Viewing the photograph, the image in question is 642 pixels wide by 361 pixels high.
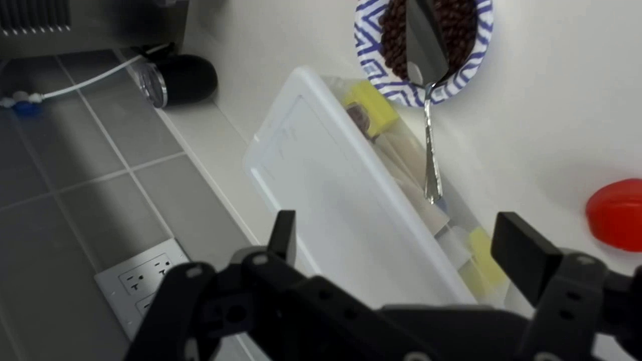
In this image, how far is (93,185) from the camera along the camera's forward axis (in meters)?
0.566

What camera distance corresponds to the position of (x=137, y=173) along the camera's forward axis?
607 millimetres

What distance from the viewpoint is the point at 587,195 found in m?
0.336

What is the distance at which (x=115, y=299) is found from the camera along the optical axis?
1.583 feet

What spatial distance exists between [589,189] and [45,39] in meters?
0.760

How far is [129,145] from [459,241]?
547 millimetres

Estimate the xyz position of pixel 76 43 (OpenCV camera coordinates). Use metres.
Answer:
(-0.415, -0.232, 0.619)

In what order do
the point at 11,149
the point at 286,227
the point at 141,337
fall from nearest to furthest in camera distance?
the point at 141,337 < the point at 286,227 < the point at 11,149

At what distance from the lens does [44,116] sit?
0.601m

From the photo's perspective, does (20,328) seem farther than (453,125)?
Yes

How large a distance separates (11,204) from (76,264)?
0.127 meters

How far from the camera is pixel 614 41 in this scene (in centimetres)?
28.7

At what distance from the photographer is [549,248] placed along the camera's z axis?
12.6 cm

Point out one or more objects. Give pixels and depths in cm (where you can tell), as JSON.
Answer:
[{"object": "silver spatula", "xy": [431, 146], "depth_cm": 42.1}, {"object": "clear lidded plastic container", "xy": [346, 195]}]

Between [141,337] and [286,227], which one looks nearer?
[141,337]

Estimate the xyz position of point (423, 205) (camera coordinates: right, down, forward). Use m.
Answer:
(0.120, 0.029, 0.440)

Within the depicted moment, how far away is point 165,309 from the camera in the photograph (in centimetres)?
9.2

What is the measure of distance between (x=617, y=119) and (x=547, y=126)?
0.051 meters
